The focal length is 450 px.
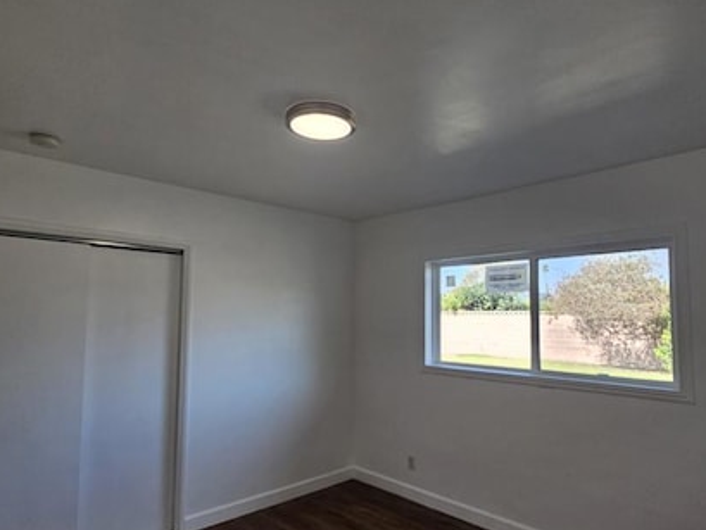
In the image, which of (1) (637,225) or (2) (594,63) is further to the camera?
(1) (637,225)

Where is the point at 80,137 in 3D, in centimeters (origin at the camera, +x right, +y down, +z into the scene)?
(-146, -68, 251)

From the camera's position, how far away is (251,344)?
12.3ft

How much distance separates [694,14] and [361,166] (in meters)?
1.81

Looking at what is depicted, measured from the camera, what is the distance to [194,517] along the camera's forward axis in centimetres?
327

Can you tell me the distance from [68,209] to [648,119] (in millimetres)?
3323

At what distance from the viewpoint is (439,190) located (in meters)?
3.43

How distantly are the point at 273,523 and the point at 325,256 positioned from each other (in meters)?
2.29

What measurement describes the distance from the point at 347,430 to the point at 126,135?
3.19 meters

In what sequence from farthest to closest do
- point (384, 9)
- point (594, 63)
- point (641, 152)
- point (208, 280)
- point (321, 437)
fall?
point (321, 437) > point (208, 280) > point (641, 152) > point (594, 63) > point (384, 9)

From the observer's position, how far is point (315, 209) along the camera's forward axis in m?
4.12

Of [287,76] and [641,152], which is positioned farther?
[641,152]

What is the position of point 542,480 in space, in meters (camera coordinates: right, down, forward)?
(1.30, 1.48, 2.97)

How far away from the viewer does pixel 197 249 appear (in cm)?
349

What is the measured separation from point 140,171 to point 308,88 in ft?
5.55

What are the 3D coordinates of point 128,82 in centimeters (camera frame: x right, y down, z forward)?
(-92, -74, 192)

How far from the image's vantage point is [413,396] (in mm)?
3863

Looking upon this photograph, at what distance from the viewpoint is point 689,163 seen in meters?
2.53

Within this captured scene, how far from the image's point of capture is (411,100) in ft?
6.63

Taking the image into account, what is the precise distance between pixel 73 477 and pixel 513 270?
3.31 metres

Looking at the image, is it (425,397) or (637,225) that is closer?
(637,225)

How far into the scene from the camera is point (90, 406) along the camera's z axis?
9.83ft

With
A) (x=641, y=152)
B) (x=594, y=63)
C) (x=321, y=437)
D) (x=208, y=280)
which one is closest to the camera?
(x=594, y=63)
